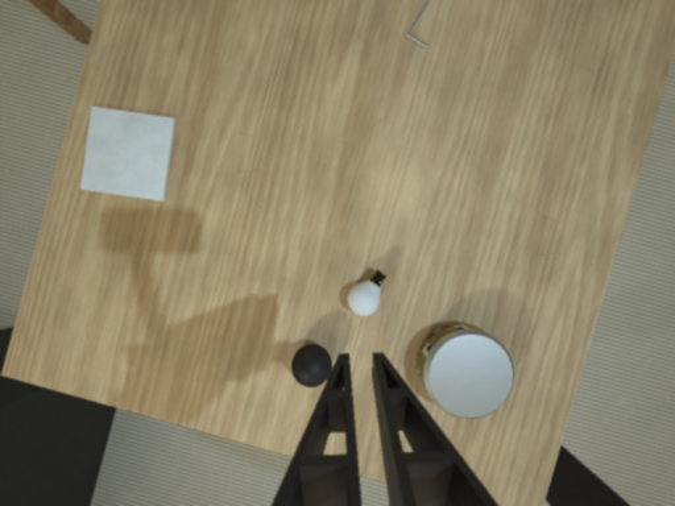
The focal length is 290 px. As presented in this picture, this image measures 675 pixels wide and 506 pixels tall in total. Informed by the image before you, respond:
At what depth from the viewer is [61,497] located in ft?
3.303

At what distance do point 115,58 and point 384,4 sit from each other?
11.20 inches

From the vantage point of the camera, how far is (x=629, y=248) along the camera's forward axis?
3.813ft

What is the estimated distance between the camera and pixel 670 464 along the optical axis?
117.0 cm

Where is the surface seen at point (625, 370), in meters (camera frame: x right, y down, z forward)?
(1.171, 0.480, 1.167)

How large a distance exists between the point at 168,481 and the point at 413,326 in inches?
57.58

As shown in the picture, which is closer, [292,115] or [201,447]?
[292,115]

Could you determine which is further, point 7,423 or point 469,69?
point 7,423

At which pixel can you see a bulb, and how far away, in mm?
(367,295), 269 mm

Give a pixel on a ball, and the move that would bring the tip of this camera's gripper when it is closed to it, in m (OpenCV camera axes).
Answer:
(311, 365), offset (-0.034, 0.052, 0.131)

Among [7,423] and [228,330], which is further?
[7,423]

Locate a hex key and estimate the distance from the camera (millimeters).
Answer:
(414, 24), 293 millimeters

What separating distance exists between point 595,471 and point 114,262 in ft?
5.860

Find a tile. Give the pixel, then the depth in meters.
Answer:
[128, 153], 0.296 meters

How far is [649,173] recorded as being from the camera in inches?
45.61

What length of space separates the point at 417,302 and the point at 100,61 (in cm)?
41.4

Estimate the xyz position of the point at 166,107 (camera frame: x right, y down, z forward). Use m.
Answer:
(-0.178, -0.152, 0.299)

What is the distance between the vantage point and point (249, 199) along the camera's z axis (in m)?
0.299

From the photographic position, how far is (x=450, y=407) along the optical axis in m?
0.265

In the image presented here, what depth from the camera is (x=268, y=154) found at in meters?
0.299

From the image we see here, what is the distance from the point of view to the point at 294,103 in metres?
0.298

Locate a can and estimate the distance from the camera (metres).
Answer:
(464, 370), 0.265 metres
